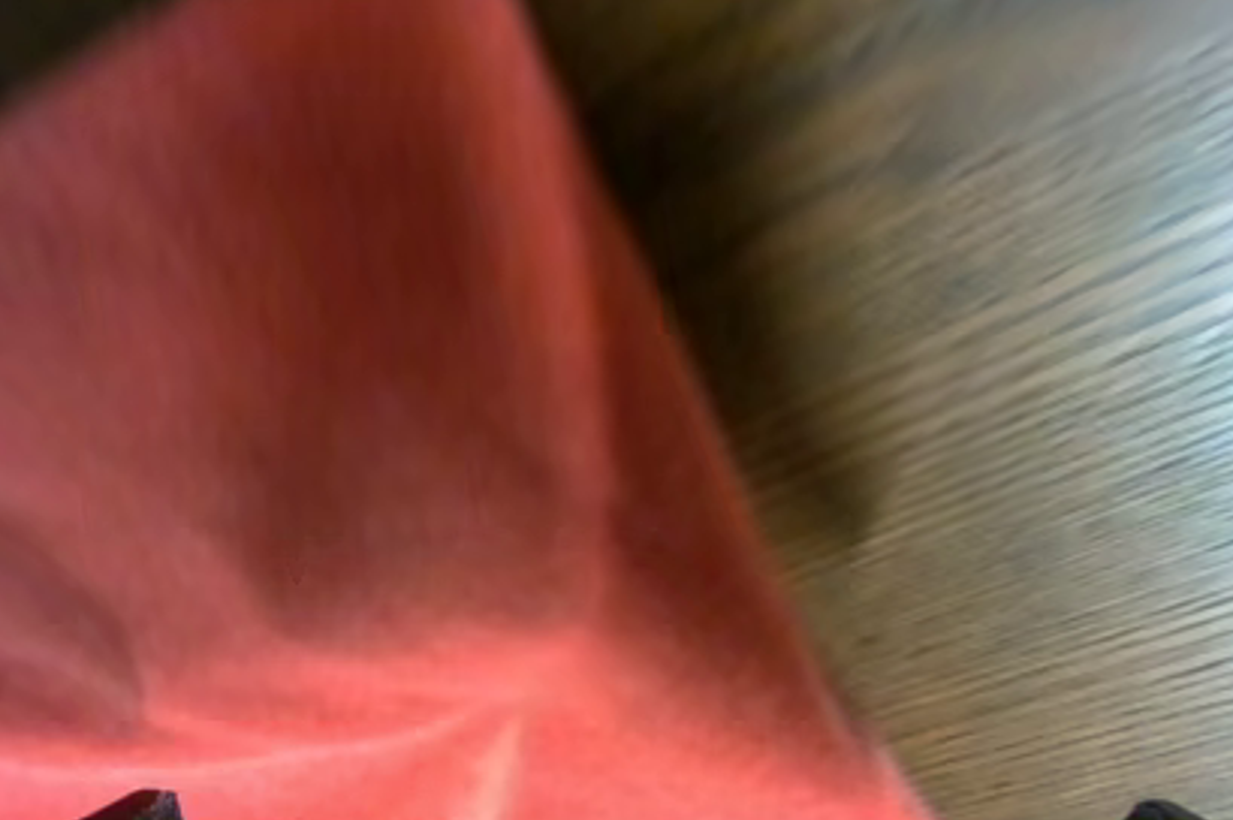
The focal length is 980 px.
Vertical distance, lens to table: 10.1 cm.
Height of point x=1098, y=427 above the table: 0.0 cm.
